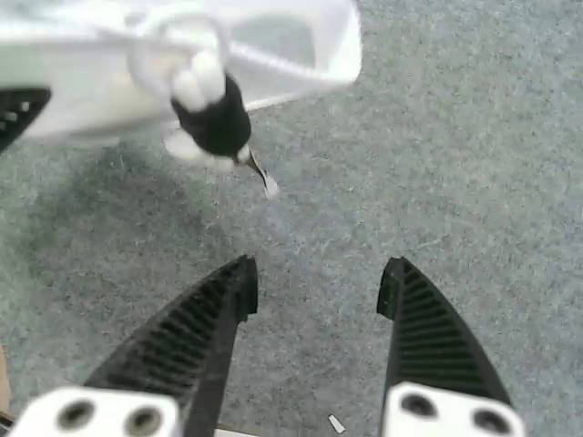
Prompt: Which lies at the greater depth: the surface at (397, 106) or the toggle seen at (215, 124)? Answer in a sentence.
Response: Of the pair the surface at (397, 106) and the toggle seen at (215, 124), the one farther out is the surface at (397, 106).

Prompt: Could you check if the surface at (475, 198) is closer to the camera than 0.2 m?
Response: no

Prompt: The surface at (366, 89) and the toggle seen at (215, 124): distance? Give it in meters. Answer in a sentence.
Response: distance from the surface at (366, 89) to the toggle seen at (215, 124) is roughly 0.230 m

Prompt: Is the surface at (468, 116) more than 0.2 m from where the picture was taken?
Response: yes

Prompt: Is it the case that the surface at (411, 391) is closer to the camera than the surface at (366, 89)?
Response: yes

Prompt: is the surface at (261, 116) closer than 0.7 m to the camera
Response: yes

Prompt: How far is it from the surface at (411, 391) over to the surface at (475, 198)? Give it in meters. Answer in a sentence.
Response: The surface at (475, 198) lies at a distance from the surface at (411, 391) of about 0.273 m.

